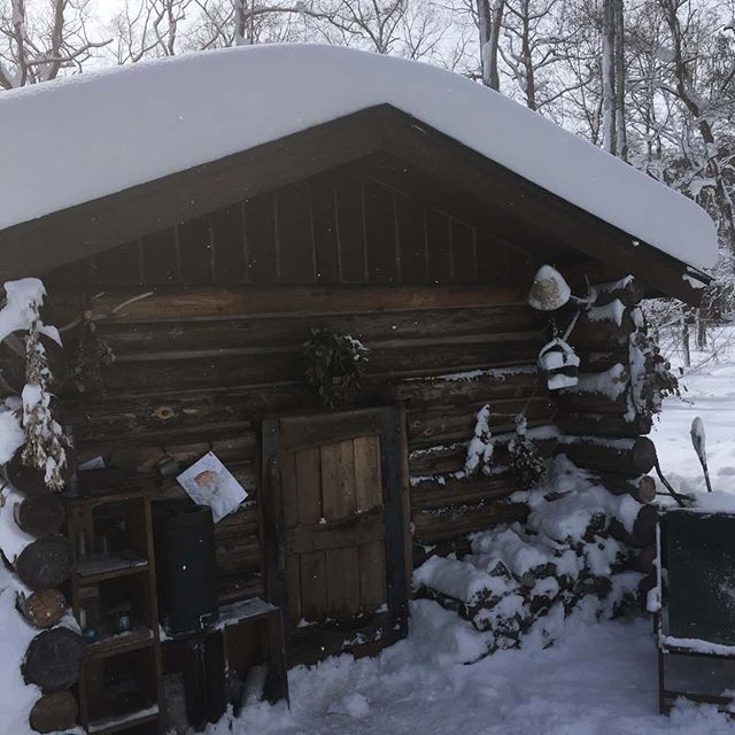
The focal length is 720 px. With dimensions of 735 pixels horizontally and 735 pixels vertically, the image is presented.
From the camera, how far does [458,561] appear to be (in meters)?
6.21

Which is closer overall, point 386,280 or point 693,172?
point 386,280

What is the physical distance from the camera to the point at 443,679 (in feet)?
17.9

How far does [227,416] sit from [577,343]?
10.8 ft

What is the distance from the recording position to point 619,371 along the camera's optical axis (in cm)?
620

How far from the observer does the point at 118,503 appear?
477 cm

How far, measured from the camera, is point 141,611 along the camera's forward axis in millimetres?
4484

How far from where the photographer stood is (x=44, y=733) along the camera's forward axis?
3.80 metres

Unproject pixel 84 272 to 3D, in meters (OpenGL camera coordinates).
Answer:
(-1.86, 0.62, -4.71)

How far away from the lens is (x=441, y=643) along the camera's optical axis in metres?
5.71

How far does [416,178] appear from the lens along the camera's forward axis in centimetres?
555

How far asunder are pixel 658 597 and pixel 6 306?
4.70m

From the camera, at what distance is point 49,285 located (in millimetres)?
4621

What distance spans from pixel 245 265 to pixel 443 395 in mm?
2109

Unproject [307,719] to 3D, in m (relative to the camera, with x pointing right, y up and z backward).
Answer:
(-0.42, -2.47, -5.02)

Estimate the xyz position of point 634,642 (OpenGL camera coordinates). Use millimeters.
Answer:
(2204, -2270, -5906)

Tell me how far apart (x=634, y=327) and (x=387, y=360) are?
2.16 meters

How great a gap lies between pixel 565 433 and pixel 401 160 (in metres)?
3.27

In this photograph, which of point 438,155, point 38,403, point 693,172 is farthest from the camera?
point 693,172

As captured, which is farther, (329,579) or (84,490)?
(329,579)

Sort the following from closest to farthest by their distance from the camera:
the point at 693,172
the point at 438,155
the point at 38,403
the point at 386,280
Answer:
the point at 38,403
the point at 438,155
the point at 386,280
the point at 693,172

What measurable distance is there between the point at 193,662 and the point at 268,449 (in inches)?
61.7

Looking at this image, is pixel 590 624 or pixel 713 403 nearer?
pixel 590 624
